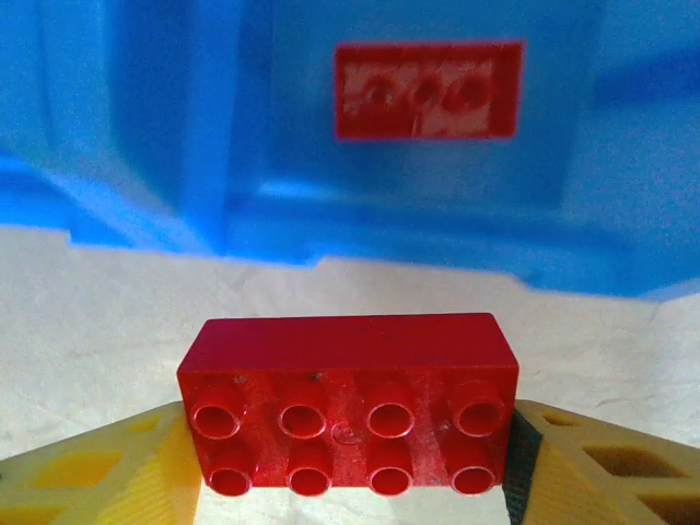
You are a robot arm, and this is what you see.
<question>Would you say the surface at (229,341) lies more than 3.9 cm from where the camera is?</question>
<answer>Yes.</answer>
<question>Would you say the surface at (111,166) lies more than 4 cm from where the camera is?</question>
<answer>Yes.</answer>
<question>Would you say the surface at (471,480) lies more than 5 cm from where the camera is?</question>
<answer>Yes.</answer>
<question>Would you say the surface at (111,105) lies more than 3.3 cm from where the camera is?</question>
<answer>Yes.</answer>
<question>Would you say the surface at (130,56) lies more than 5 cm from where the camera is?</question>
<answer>Yes.</answer>
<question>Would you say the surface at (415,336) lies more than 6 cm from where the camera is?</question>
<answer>Yes.</answer>
